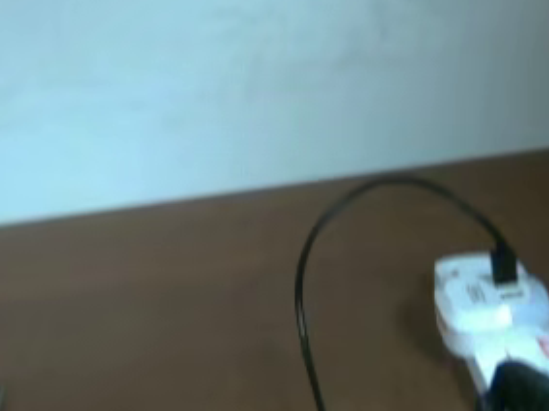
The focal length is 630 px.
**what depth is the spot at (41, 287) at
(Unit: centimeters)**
approx. 61.0 cm

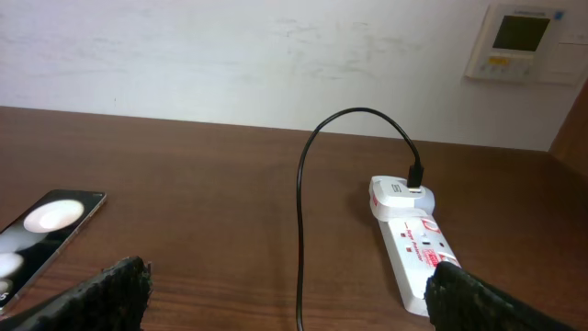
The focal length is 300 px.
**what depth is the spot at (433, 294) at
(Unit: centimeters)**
approx. 9.4 cm

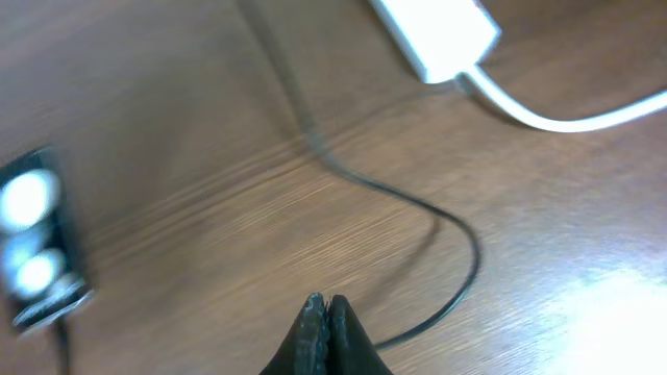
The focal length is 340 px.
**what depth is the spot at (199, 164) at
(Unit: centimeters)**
approx. 30.9 cm

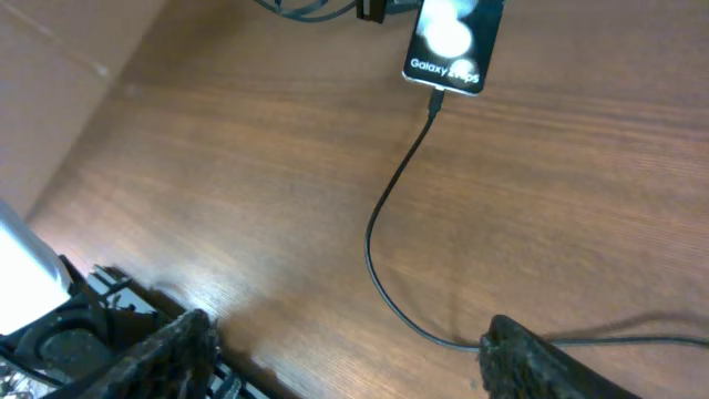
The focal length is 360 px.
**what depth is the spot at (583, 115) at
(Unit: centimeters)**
approx. 32.0 cm

